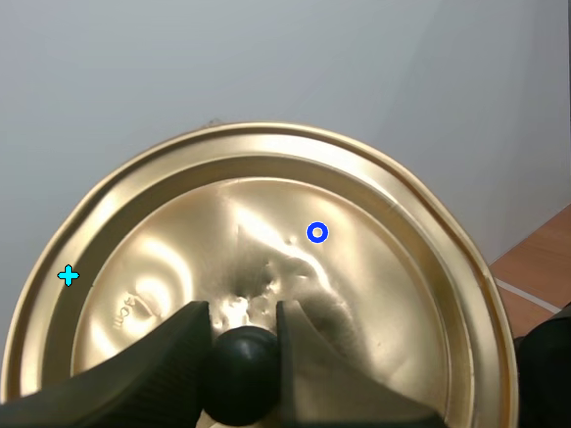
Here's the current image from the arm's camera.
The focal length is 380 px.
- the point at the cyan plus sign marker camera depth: 5.6 inches
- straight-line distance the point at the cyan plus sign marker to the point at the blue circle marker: 3.8 inches
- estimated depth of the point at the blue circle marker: 5.7 inches
